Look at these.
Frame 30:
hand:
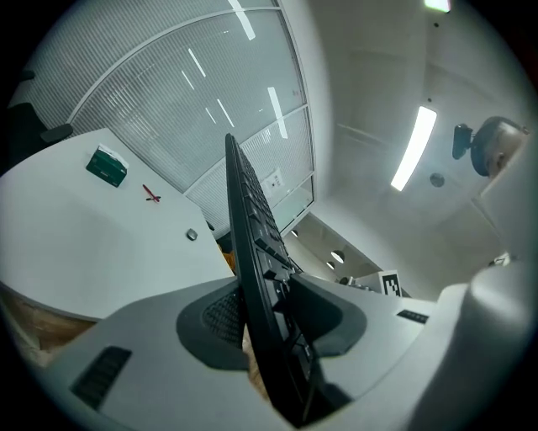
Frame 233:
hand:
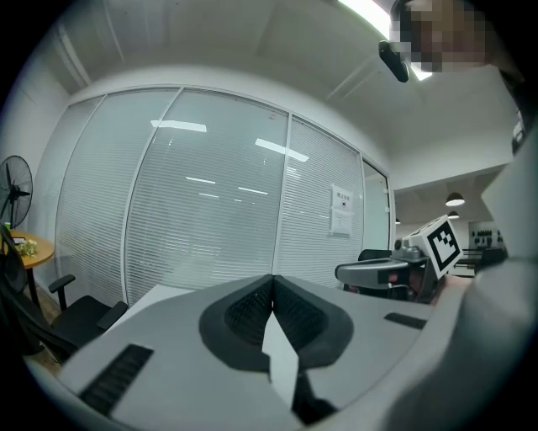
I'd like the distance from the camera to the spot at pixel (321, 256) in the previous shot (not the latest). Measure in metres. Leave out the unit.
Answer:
4.60
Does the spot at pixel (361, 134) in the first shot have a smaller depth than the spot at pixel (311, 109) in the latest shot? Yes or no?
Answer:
no
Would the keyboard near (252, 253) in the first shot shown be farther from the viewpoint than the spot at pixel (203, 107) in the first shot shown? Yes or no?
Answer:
no
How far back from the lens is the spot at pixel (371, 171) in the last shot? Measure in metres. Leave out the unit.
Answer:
1.55
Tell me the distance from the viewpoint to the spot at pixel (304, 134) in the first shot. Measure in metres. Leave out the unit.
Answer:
1.42
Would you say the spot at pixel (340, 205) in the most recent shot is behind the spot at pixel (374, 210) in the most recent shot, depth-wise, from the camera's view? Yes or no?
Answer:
no
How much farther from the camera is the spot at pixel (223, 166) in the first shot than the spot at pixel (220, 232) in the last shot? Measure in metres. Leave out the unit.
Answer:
0.29
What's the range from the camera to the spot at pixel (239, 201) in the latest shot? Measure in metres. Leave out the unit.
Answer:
0.84
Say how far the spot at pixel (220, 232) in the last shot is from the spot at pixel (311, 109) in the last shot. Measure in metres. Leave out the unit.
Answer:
1.61
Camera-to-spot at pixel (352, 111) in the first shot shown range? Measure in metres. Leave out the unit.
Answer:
1.39
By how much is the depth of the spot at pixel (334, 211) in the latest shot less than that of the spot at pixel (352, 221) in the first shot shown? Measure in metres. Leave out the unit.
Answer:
1.26
